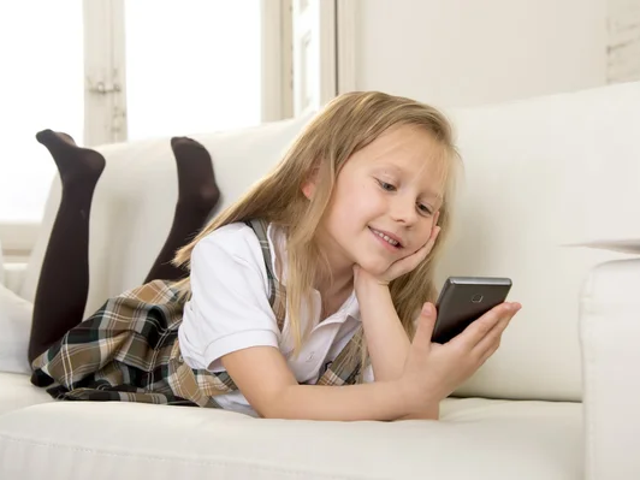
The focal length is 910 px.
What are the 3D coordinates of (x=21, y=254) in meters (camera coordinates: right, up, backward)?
(-1.18, -0.06, -3.58)

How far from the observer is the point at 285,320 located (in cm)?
136

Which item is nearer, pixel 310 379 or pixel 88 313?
pixel 310 379

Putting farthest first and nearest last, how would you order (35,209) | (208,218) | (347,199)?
(35,209) → (208,218) → (347,199)

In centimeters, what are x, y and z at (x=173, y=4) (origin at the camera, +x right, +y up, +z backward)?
(-63, 102, -394)

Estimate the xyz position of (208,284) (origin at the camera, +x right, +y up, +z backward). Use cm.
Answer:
(-17, -7, -135)

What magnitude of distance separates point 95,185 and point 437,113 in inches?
38.5

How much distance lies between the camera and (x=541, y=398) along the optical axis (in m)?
1.42

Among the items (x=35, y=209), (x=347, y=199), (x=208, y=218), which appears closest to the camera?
(x=347, y=199)

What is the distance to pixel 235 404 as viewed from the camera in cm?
145

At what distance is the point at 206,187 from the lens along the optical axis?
1897 mm

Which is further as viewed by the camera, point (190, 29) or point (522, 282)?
point (190, 29)

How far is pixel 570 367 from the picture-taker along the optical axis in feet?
4.52

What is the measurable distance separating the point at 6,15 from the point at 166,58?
68 cm

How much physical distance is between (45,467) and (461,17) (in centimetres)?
297

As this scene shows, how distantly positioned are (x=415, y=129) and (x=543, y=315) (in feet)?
1.14

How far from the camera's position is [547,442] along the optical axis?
97cm

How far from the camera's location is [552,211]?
1441 mm

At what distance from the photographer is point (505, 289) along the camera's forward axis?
1014 mm

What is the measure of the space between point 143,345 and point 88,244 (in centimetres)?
45

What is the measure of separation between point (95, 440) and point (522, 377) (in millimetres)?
670

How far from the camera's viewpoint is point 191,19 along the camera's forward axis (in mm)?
3998

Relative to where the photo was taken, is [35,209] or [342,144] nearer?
[342,144]
